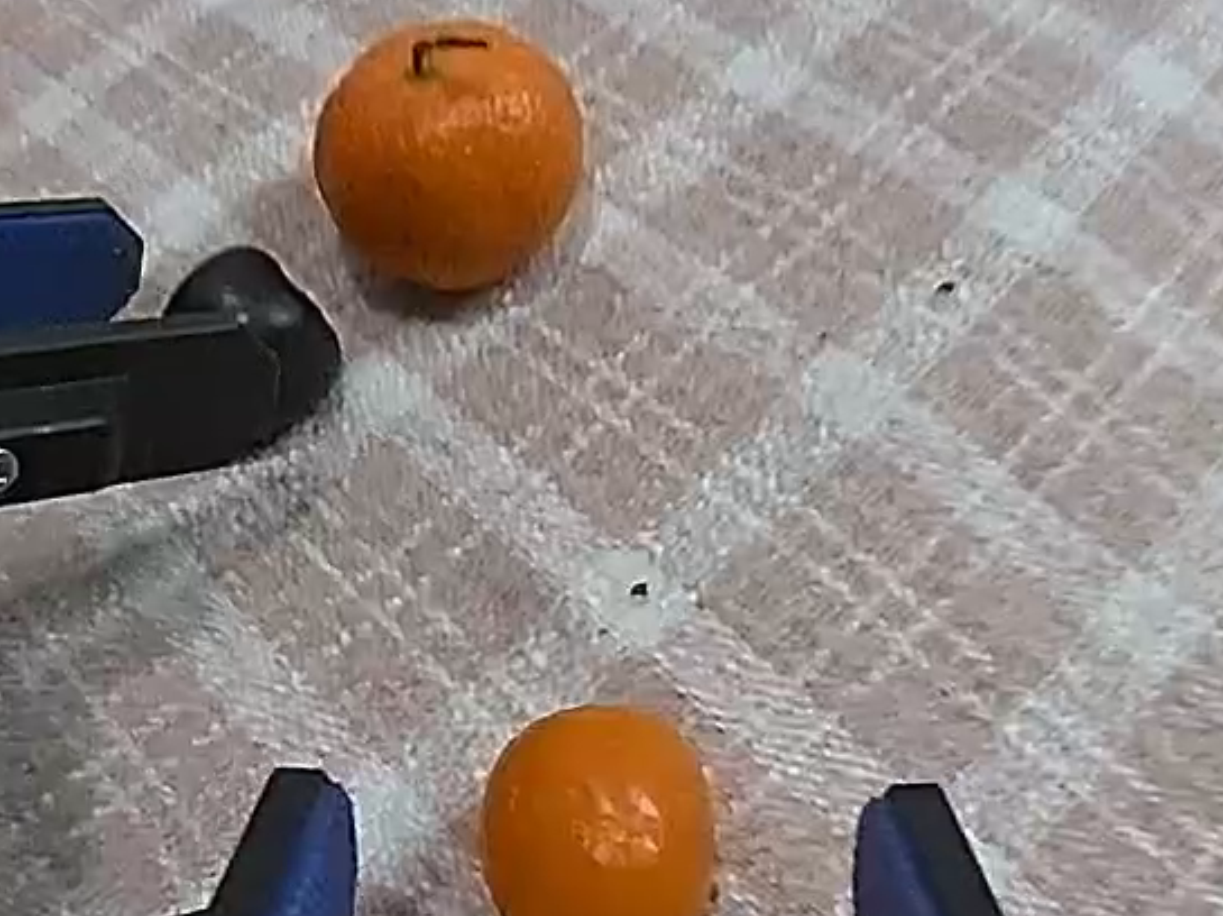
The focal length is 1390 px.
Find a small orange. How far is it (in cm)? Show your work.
Location: (598, 825)
Edge pixels: (481, 849), (714, 849)
Apparent size = 714 - 481 = 233 px
Real size ≈ 2.3 cm
Depth = focal length × real size / apparent size = 1390 × 2.3 / 233 = 13.7 cm
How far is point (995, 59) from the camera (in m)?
0.20
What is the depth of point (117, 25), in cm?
24.0
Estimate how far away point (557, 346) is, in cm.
18.6
